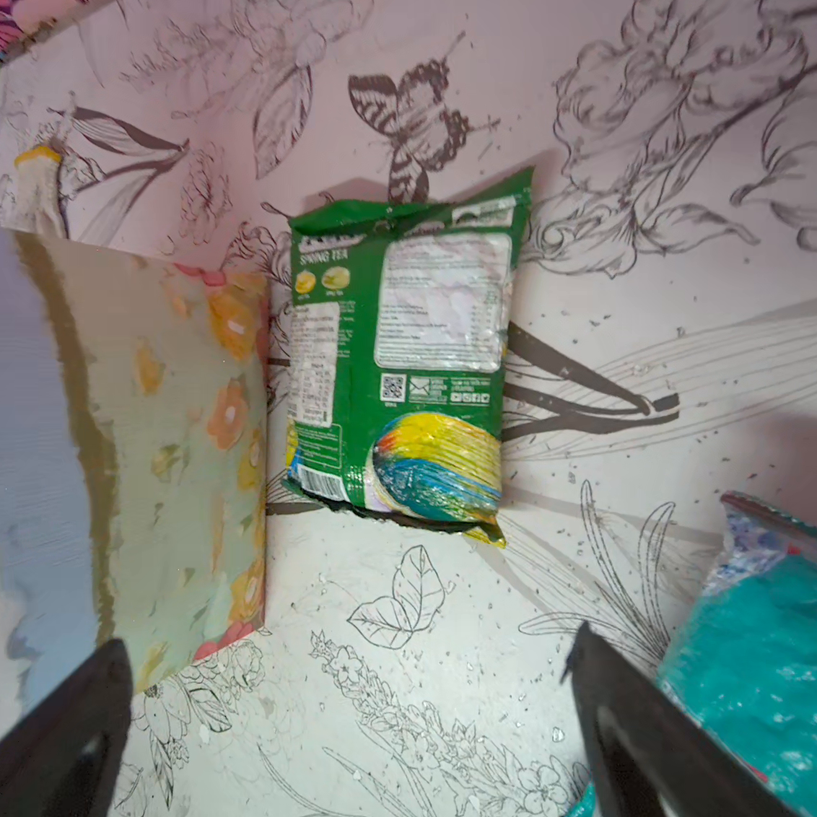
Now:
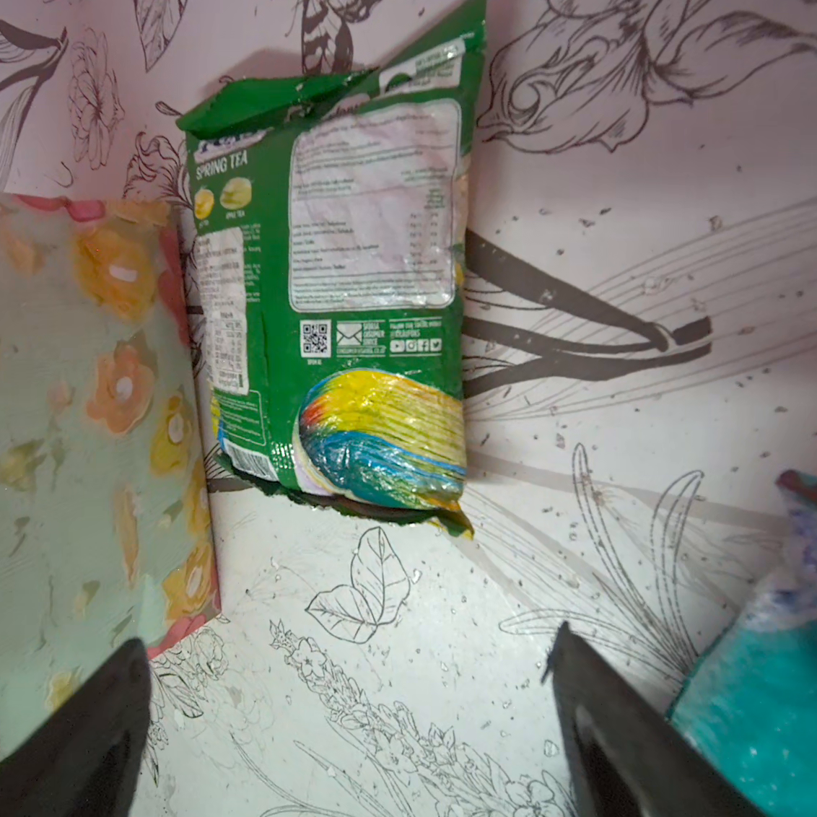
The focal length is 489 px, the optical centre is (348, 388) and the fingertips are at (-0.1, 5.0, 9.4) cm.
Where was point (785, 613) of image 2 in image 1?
[725, 579]
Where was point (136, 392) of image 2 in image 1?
[236, 419]
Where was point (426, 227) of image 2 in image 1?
[483, 316]
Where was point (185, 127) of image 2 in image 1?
[292, 225]
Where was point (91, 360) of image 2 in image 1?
[214, 389]
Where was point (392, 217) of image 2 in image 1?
[459, 307]
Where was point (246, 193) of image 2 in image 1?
[345, 279]
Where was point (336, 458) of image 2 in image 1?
[401, 479]
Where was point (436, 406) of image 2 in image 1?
[483, 443]
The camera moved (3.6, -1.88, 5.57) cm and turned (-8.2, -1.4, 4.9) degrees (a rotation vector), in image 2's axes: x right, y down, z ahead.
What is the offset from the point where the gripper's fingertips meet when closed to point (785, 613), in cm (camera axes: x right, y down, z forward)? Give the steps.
Match in image 1: (725, 579)
Lens distortion: small
With the camera's turn undone = (725, 579) rotated by (8.2, 1.4, -4.9) degrees = (741, 473)
Parallax in y = 473 − 613 = -140 px
Pixels from centre = 473 − 388 = 85 px
Depth = (focal length × move down − pixels from centre × move ahead) / parallax = (489 × (-1.88) − 85 × 5.57) / (-140) = (-919.32 − 473.45) / (-140) = -1392.77 / (-140) = 9.9 cm
Right of the camera ≈ 8.9 cm
Down from the camera ≈ 4.3 cm
From the fingertips = (right, down, depth) − fingertips = (8.9, 4.3, 9.9) − (-0.1, 5.0, 9.4) = (9.0, -0.7, 0.5) cm
Between the fingers? no
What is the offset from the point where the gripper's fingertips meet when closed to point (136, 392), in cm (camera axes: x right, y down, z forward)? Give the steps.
Match in image 1: (236, 419)
Lens distortion: small
With the camera's turn undone = (236, 419) rotated by (8.2, 1.4, -4.9) degrees = (249, 358)
Parallax in x = 249 − 136 = 113 px
Pixels from centre = 249 − 348 = -99 px
Depth = (focal length × move right − pixels from centre × move ahead) / parallax = (489 × 3.6 − (-99) × 5.57) / 113 = (1760.4 − (-551.43)) / 113 = 2311.83 / 113 = 20.5 cm
Right of the camera = (x − centre x) × depth / focal length = (136 − 348) × 20.5 / 489 = -8.9 cm
Down from the camera = (y − centre y) × depth / focal length = (392 − 388) × 20.5 / 489 = 0.2 cm
From the fingertips = (right, down, depth) − fingertips = (-8.9, 0.2, 20.5) − (-0.1, 5.0, 9.4) = (-8.8, -4.8, 11.1) cm
Between the fingers? no
